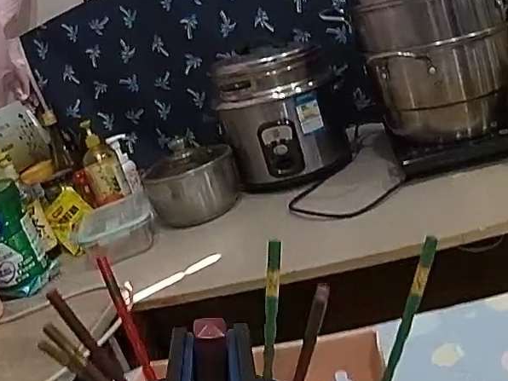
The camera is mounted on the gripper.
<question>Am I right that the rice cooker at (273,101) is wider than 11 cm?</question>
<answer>yes</answer>
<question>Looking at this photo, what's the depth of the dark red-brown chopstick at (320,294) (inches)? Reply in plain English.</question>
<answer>From the lens, the dark red-brown chopstick at (320,294) is about 11.4 in away.</answer>
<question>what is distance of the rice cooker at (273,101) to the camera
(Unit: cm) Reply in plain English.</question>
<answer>The depth of the rice cooker at (273,101) is 94.3 cm.</answer>
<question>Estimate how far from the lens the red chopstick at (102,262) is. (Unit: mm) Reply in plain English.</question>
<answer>The red chopstick at (102,262) sits 413 mm from the camera.</answer>
